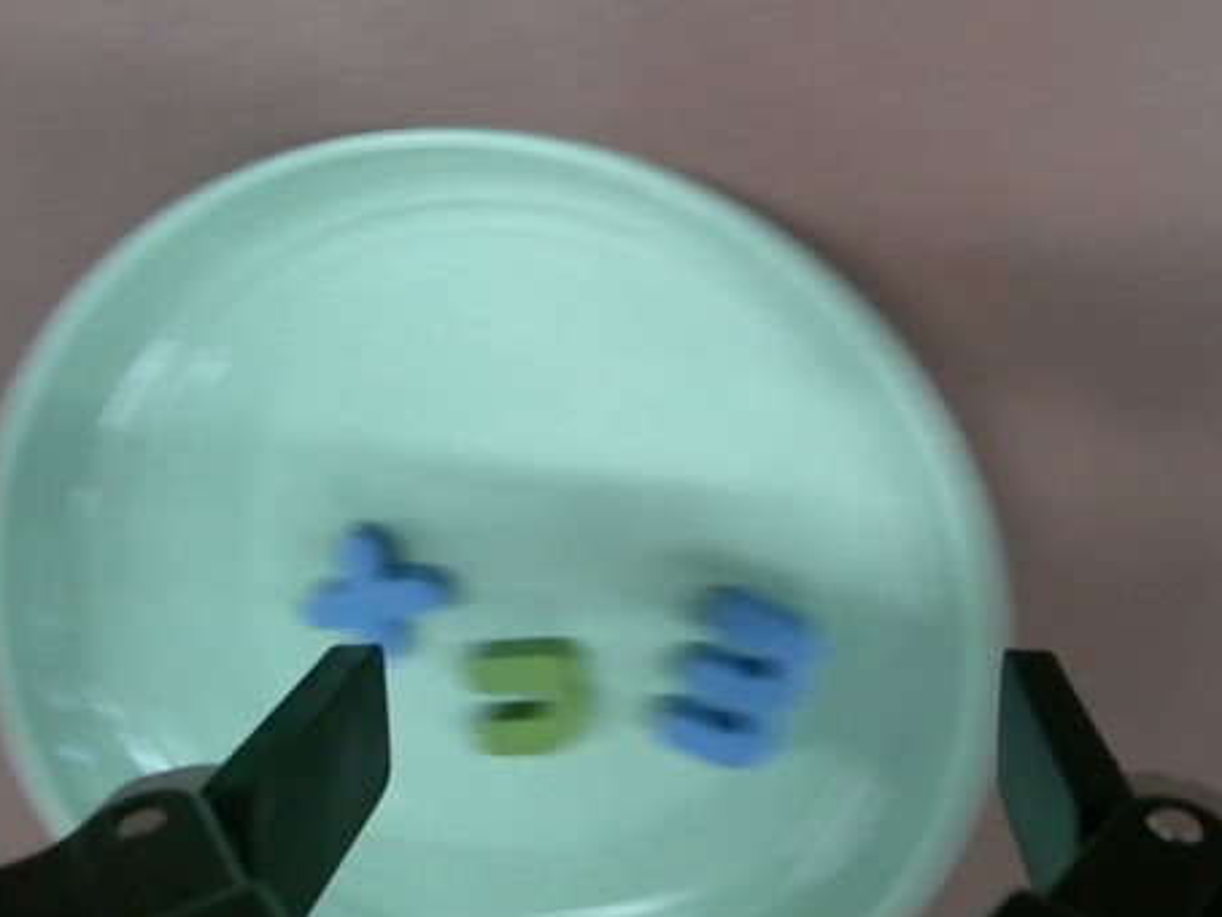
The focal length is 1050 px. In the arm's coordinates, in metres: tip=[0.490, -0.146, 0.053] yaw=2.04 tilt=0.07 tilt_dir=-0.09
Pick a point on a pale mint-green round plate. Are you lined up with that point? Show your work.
Pale mint-green round plate: pixel (524, 354)
Where the gripper would land: (720, 567)
Gap right in the image ≈ -0.039 m
Gap up in the image ≈ 0.047 m
Image right, in the arm's axes = (cos(yaw), sin(yaw)) = (cos(2.04), sin(2.04)) = (-0.452, 0.892)
Image up, in the arm's axes = (-sin(yaw), cos(yaw)) = (-0.892, -0.452)
Move = gap right × image right + gap up × image up = -0.039 × (-0.452, 0.892) + 0.047 × (-0.892, -0.452) = (-0.024, -0.056) m
New position = tip + move = (0.490, -0.146) + (-0.024, -0.056) = (0.466, -0.202) m
Length of the move = √((-0.024)² + (-0.056)²) = 0.061 m
Lined up (within 0.02 m)? 0.061 ≥ 0.02, so no
